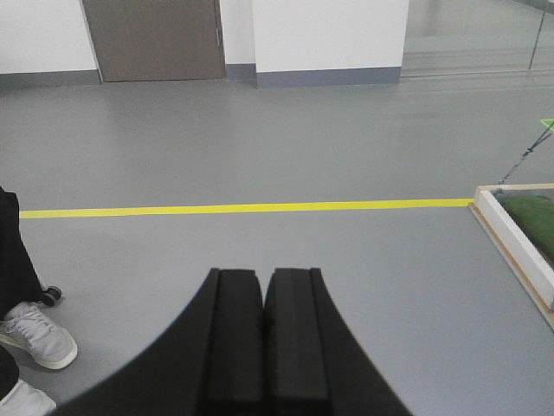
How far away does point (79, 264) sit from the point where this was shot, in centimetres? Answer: 147.2 cm
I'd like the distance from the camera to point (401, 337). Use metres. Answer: 1.151 m
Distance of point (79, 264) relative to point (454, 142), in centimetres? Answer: 173.4 cm
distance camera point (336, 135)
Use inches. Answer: 87.3 in
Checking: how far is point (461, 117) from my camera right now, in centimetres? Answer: 232.7 cm
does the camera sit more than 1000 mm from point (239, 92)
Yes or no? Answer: Yes
